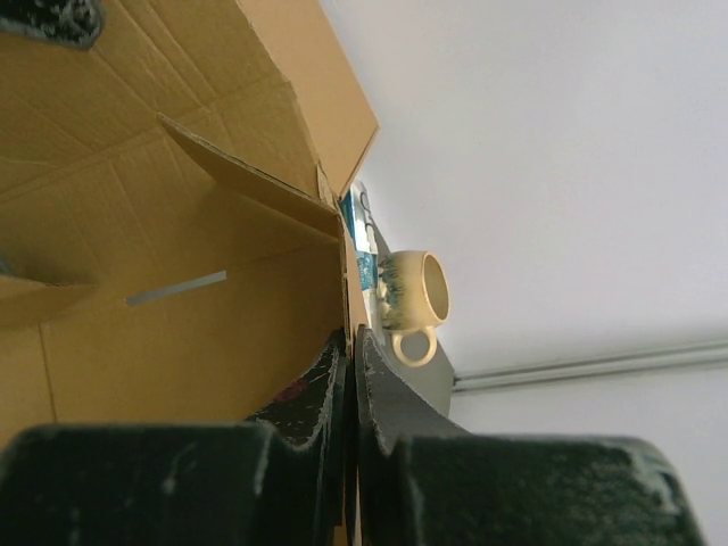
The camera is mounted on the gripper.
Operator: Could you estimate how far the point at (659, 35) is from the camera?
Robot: 0.446 metres
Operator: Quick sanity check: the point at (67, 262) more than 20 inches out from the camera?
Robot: nope
